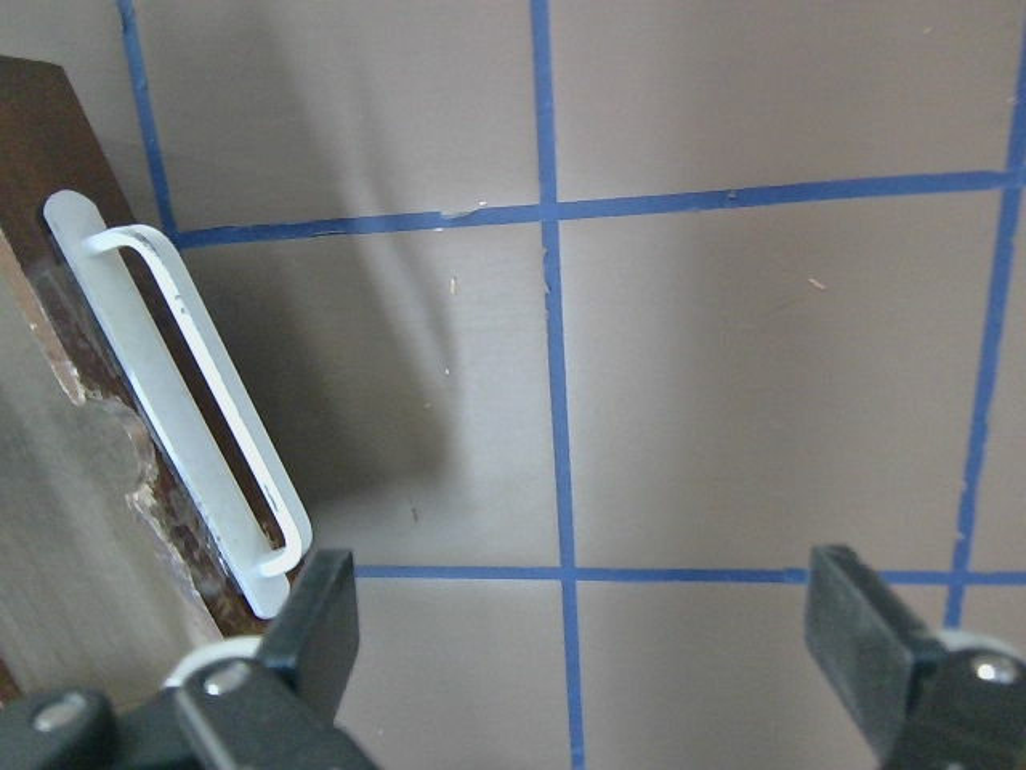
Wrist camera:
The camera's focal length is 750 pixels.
[request] Tell me the width of the long white bar handle seen at (90, 247) in the real world.
[1] 30.2 centimetres [2] 7.8 centimetres [3] 4.0 centimetres [4] 15.4 centimetres
[reply] [3]
[request] Actual length of the long white bar handle seen at (90, 247), please.
[1] 3.4 centimetres [2] 7.5 centimetres [3] 35.5 centimetres [4] 16.3 centimetres
[reply] [4]
[request] How far into the scene is the long white bar handle seen at (90, 247), counting from the camera?
[1] 43.4 centimetres [2] 62.6 centimetres [3] 30.1 centimetres
[reply] [3]
